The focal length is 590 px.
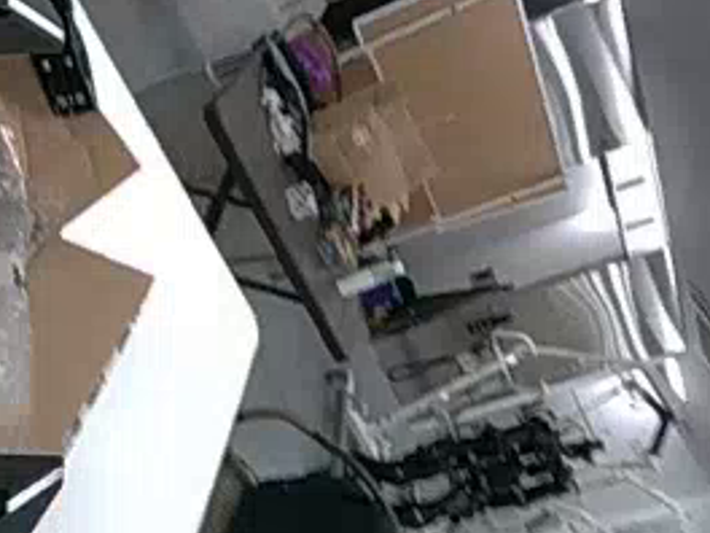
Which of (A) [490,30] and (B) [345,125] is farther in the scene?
(A) [490,30]

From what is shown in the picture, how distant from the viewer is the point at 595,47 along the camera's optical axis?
3816 mm

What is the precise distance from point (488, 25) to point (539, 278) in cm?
227.2

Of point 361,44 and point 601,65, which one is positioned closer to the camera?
point 361,44

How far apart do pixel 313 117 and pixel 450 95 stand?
6.147 ft

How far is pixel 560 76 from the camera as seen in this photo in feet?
12.87

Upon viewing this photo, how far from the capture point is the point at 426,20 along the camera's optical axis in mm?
3221

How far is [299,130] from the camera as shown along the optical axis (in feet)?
5.51

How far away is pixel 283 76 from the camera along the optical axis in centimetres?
167.7

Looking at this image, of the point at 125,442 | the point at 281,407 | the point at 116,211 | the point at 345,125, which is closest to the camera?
the point at 125,442

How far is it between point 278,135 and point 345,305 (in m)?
0.52

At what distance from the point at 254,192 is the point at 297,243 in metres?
0.21

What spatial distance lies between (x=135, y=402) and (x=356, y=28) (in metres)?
3.03

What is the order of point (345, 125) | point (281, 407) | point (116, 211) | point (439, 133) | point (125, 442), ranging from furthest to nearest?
point (439, 133)
point (281, 407)
point (345, 125)
point (116, 211)
point (125, 442)

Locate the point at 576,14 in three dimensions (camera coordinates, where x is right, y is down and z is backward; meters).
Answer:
(1.415, -1.610, -3.706)

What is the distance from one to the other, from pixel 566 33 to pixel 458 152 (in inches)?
42.38

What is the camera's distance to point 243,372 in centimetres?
83.0

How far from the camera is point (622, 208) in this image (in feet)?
14.21

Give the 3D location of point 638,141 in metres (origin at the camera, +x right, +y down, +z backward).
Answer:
(1.995, -0.884, -4.124)

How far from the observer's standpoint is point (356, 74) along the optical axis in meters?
3.38

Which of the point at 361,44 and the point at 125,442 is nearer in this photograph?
the point at 125,442

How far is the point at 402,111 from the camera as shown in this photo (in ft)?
6.04

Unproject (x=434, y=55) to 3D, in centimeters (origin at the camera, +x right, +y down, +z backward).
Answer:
(45.4, -121.6, -333.2)
